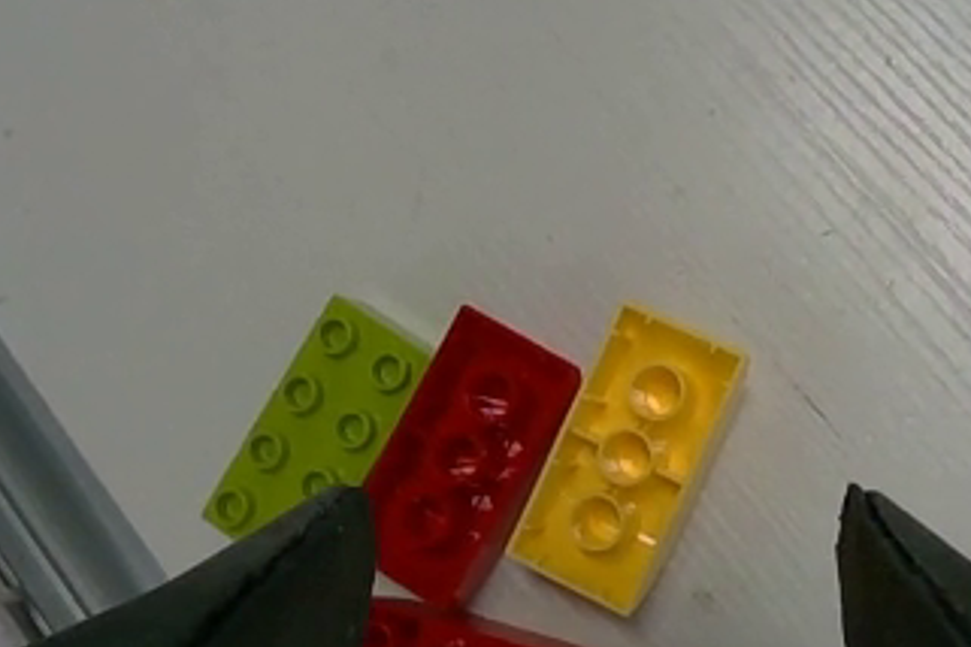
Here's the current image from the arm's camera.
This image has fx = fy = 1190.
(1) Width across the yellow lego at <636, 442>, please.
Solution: 3.4 cm
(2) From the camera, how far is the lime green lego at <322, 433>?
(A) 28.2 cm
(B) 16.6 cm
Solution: (A) 28.2 cm
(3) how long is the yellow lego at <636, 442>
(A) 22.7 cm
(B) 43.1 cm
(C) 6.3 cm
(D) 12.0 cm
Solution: (C) 6.3 cm
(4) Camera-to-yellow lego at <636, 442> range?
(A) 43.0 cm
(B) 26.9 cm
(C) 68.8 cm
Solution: (B) 26.9 cm
